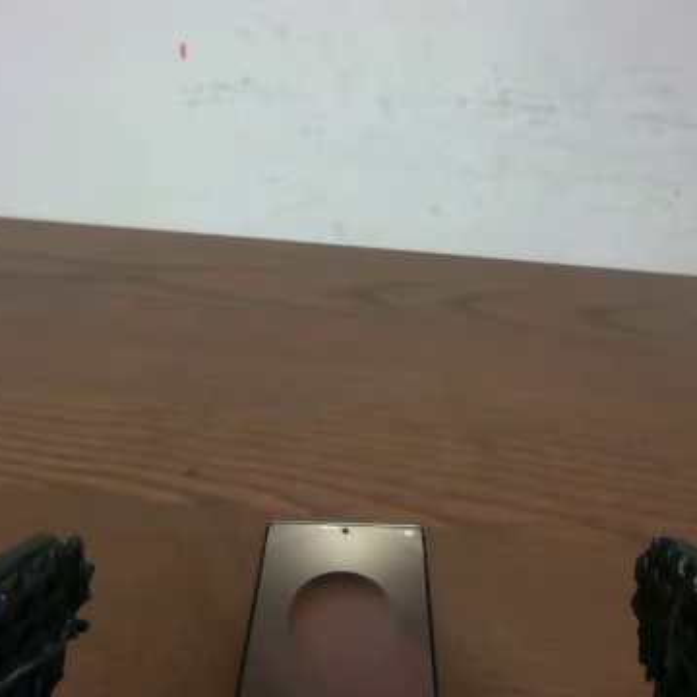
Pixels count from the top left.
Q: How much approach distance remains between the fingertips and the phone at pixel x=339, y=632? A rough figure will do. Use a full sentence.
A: In the gripper's forward direction, the gap from the tips to the phone at pixel x=339, y=632 measures 5 in.
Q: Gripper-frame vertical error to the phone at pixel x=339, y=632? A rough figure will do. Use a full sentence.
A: For the arm to point straight at the phone at pixel x=339, y=632, its up/down shift in the gripper frame is 6 in down.
